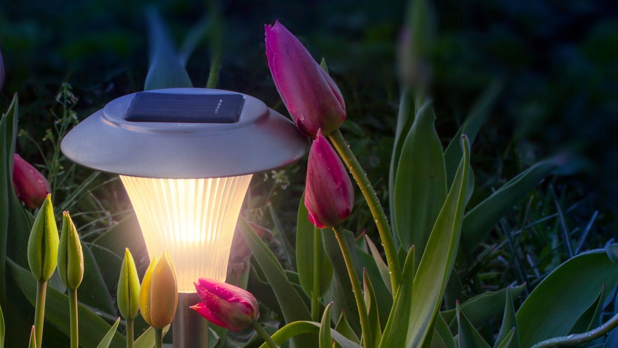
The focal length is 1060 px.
The depth at the solar garden lamp is 63.8 centimetres.
The point at 47,246 sits 56.0 centimetres from the camera.
Straight-line distance, the solar garden lamp at 188,202 to the green tulip leaf at 437,261: 15.4 centimetres.
The depth at the brushed metal lamp top is 58.7 centimetres.
